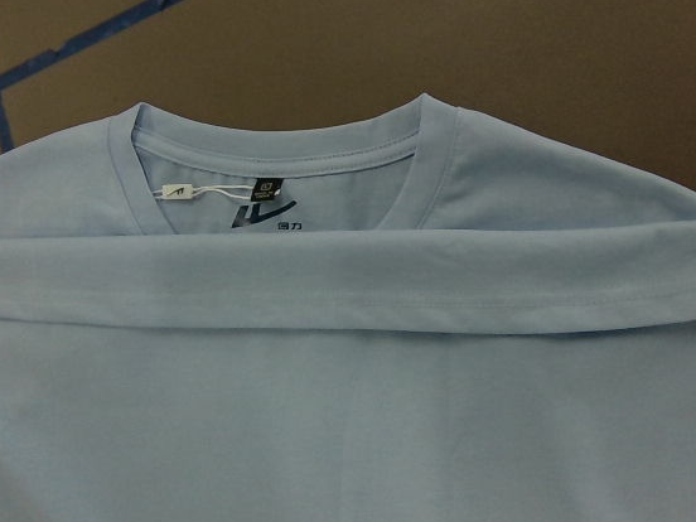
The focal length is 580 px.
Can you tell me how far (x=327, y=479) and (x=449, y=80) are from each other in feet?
0.679

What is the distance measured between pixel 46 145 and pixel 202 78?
105 millimetres

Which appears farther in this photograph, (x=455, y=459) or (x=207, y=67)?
(x=207, y=67)

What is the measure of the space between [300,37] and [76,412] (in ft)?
0.803

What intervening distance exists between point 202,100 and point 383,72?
0.100 m

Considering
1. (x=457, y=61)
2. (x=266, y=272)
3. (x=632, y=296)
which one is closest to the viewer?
(x=632, y=296)

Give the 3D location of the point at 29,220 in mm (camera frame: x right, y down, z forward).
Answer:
(-187, -24, 343)

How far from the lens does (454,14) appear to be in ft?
0.921

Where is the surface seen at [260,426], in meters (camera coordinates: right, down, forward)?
(-0.046, 0.086, 0.306)

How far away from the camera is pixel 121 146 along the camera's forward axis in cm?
32.4

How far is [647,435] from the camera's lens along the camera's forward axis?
0.850ft

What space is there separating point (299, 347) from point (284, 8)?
0.177 meters

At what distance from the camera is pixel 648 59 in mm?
258

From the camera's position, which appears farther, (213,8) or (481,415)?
(213,8)

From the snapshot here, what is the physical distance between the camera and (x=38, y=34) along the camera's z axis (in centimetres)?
34.4

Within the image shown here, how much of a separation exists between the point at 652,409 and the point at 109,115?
317mm

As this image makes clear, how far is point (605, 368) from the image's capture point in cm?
26.4

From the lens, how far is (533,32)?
10.66 inches

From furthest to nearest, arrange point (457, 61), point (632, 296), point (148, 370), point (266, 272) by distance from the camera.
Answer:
point (148, 370) > point (266, 272) > point (457, 61) > point (632, 296)

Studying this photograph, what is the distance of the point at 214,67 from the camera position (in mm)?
312

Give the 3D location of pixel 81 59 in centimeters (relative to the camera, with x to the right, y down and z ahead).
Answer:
(-15.4, -11.6, 33.5)

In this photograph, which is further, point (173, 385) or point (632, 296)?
point (173, 385)

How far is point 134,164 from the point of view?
0.322 m
